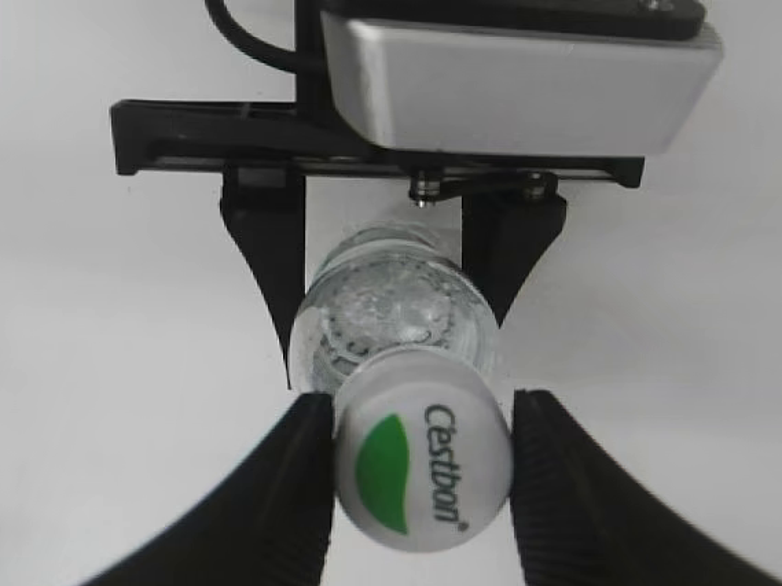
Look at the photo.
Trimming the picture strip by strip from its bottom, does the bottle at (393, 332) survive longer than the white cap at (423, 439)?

Yes.

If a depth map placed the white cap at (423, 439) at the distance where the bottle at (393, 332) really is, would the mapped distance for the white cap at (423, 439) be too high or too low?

Too high.

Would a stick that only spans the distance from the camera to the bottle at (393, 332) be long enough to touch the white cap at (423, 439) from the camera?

Yes.

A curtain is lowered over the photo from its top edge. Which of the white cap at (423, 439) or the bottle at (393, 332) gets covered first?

The bottle.

